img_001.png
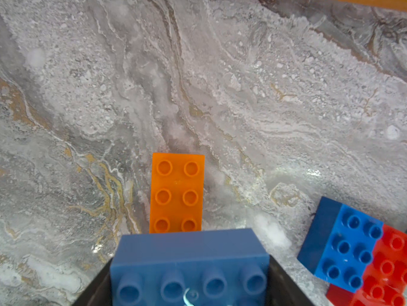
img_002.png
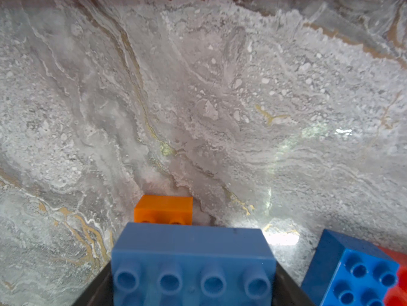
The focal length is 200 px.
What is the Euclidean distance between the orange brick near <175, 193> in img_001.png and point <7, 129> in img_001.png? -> about 11.9 centimetres
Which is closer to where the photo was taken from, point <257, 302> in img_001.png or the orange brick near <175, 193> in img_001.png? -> point <257, 302> in img_001.png
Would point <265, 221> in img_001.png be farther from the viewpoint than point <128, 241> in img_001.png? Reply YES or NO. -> YES
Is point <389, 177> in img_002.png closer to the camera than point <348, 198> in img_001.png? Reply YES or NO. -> YES
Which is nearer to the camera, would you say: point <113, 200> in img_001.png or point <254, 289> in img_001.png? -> point <254, 289> in img_001.png
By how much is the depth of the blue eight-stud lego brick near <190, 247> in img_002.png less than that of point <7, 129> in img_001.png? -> 4.6 centimetres
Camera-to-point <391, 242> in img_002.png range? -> about 13.5 centimetres
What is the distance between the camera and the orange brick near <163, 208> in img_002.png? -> about 10.9 centimetres
